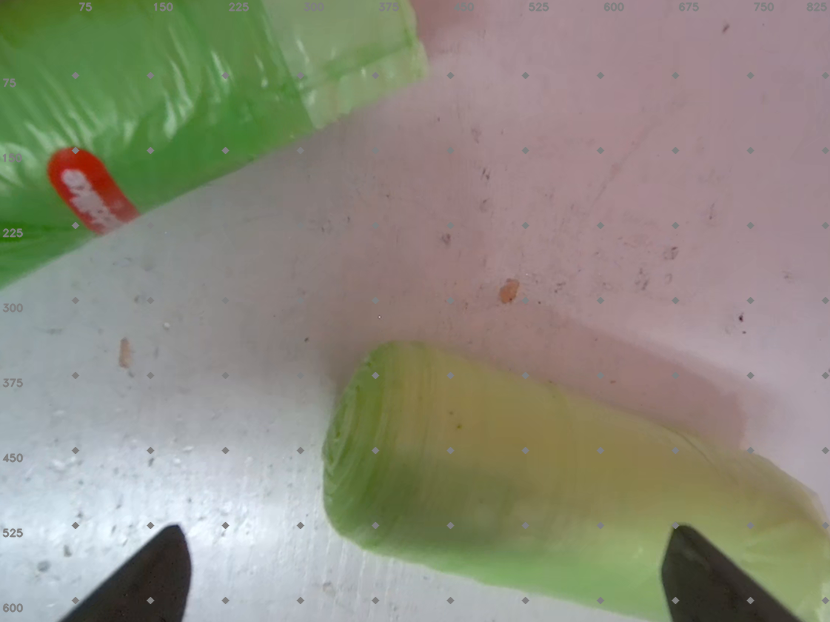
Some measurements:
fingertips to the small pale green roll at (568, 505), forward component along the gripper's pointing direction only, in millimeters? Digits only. 26
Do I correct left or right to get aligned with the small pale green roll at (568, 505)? right
